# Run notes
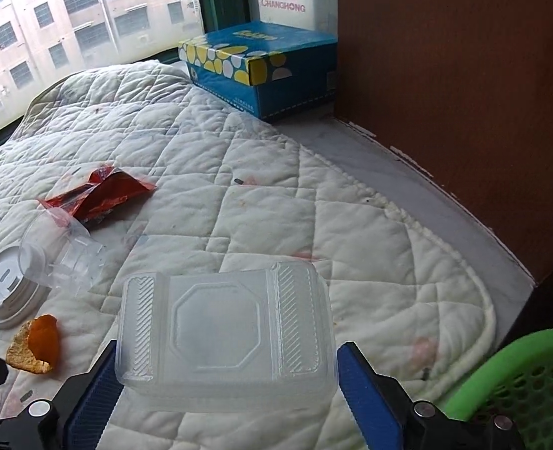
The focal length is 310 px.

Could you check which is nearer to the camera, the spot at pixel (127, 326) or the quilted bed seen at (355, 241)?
spot at pixel (127, 326)
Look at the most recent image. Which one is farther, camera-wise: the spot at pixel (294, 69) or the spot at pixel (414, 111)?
spot at pixel (294, 69)
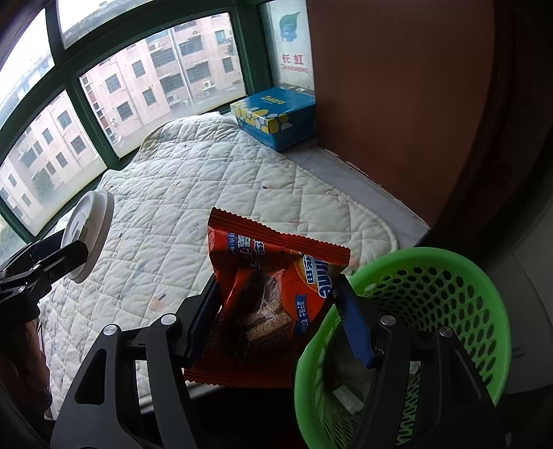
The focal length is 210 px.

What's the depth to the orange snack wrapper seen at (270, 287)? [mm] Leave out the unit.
101
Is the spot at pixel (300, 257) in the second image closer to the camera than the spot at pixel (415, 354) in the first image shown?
yes
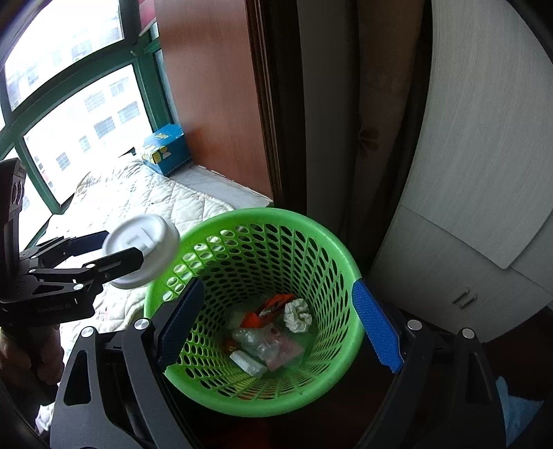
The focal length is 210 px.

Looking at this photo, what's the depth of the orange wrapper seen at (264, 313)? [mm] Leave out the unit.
382
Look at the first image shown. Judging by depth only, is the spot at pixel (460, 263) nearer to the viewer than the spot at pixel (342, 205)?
yes
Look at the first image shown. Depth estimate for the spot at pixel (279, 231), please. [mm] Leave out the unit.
237
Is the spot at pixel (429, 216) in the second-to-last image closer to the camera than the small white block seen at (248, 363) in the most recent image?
yes
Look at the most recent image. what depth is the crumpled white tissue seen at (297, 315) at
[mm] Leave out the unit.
379
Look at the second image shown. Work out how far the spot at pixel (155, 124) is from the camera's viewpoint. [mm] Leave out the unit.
621
